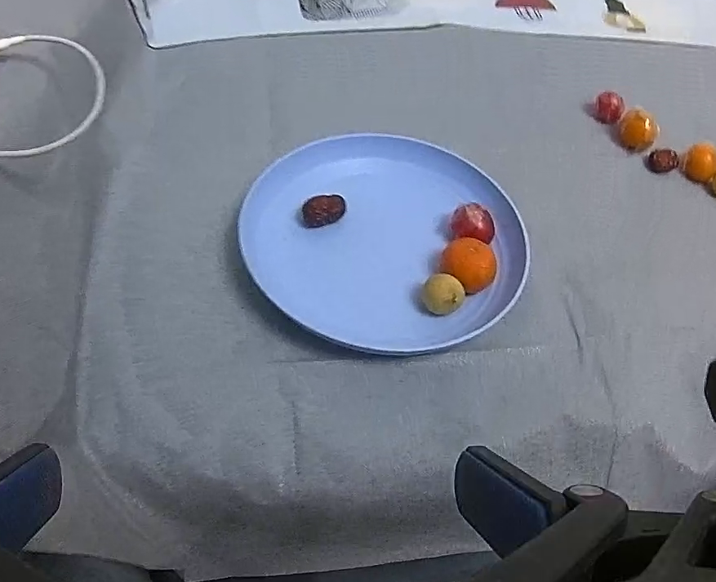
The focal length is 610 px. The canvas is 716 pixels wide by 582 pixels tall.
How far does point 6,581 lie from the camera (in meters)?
0.060

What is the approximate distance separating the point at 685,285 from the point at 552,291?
4.72 inches

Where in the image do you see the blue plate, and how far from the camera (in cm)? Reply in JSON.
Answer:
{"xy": [346, 282], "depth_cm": 40.3}

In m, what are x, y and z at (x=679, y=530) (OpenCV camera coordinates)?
(0.051, 0.036, 0.080)

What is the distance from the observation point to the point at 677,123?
0.553 metres

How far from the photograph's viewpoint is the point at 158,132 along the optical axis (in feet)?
1.640

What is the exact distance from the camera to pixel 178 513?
32.2cm

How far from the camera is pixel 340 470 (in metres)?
0.333

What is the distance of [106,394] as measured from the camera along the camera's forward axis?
34.5 cm

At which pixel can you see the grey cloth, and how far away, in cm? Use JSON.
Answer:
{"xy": [36, 291], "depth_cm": 30.0}

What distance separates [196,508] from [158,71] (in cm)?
43.3

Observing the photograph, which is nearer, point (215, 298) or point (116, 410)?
point (116, 410)

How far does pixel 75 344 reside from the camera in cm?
33.8

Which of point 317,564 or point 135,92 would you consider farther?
point 135,92

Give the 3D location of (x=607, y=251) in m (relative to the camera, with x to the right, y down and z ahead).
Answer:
(0.194, -0.030, 0.441)

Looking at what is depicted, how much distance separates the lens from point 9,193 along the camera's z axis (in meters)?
0.292

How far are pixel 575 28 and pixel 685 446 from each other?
0.514 metres

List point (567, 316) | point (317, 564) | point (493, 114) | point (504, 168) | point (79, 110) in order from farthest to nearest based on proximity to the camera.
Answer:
point (493, 114) → point (504, 168) → point (567, 316) → point (79, 110) → point (317, 564)

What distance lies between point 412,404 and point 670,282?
0.765 ft
